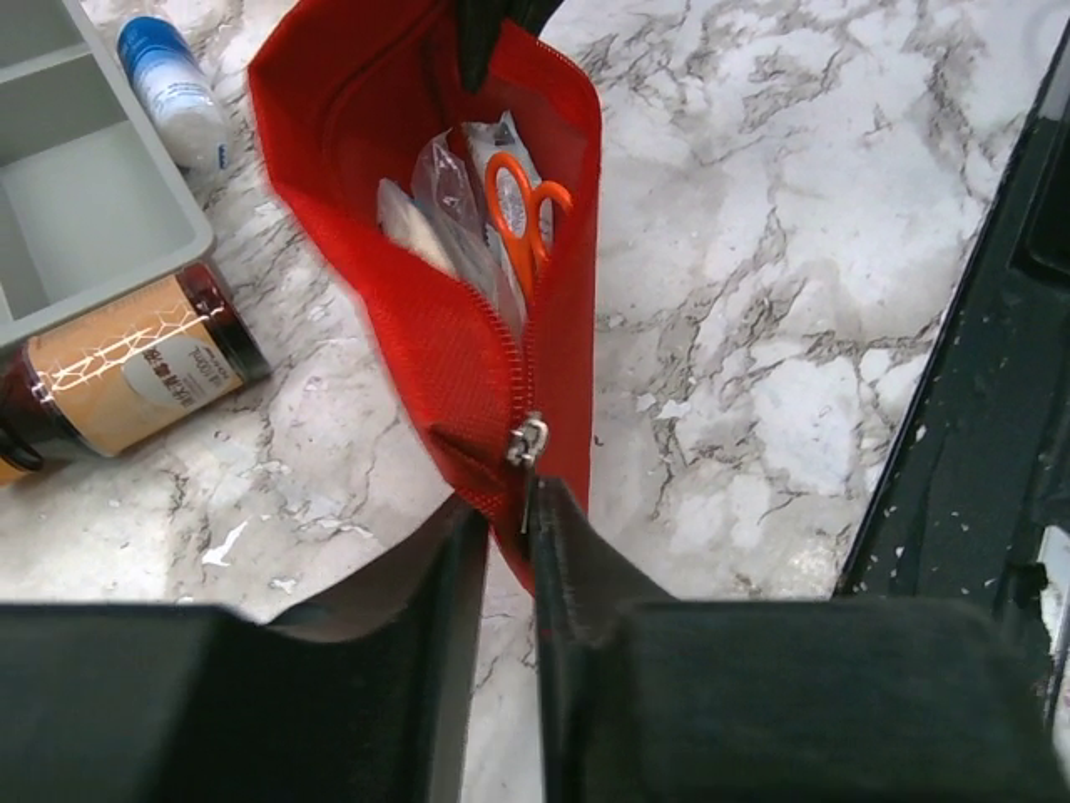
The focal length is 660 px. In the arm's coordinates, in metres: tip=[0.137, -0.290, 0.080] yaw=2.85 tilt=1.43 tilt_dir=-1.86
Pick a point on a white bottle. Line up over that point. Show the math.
White bottle: pixel (169, 82)
Spot straight below the gripper: (509, 491)
Error right in the image ~ -0.151 m
Error up in the image ~ 0.206 m
Image right, in the arm's axes = (cos(yaw), sin(yaw)) = (cos(2.85), sin(2.85)) = (-0.958, 0.287)
Image up, in the arm's axes = (-sin(yaw), cos(yaw)) = (-0.287, -0.958)
Move = error right * image right + error up * image up = -0.151 * (-0.958, 0.287) + 0.206 * (-0.287, -0.958) = (0.086, -0.241) m
Target = tip + move = (0.137, -0.290) + (0.086, -0.241) = (0.223, -0.531) m
Length of the move = sqrt(0.086**2 + (-0.241)**2) = 0.256 m
Lined up before moving (within 0.02 m)? 0.256 >= 0.02, so no
